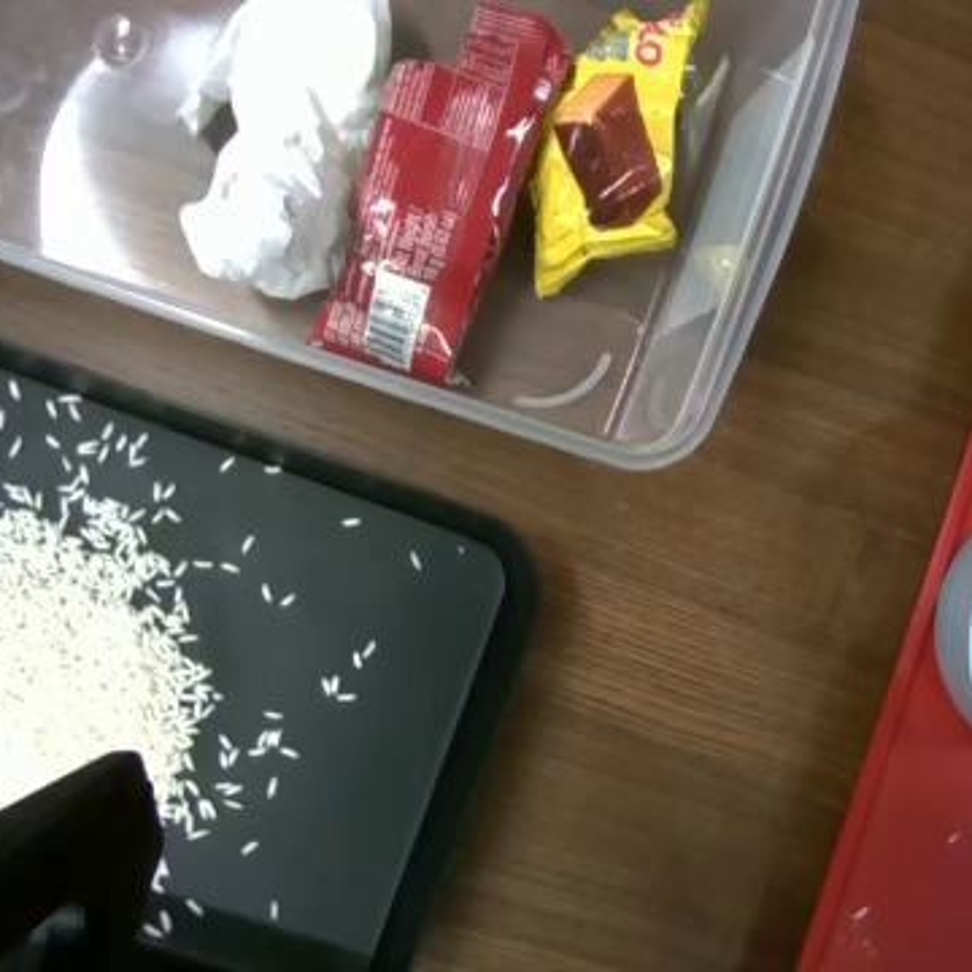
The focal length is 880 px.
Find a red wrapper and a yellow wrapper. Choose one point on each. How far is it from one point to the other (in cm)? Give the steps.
Red wrapper: pixel (463, 112), depth ≈ 26.1 cm
Yellow wrapper: pixel (606, 157), depth ≈ 27.5 cm
Offset in the image plane ≈ 4.4 cm
Depth offset = 27.5 - 26.1 = 1.4 cm
Total distance = sqrt(offset in the image plane^2 + depth offset^2) = sqrt(4.4^2 + 1.4^2) = 4.6 cm
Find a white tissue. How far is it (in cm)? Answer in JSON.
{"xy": [295, 66], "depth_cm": 26.1}
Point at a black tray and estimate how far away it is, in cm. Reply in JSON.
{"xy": [373, 800], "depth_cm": 29.9}
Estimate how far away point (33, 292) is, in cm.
29.3
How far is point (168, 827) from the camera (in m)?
0.290
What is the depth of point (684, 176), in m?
0.317
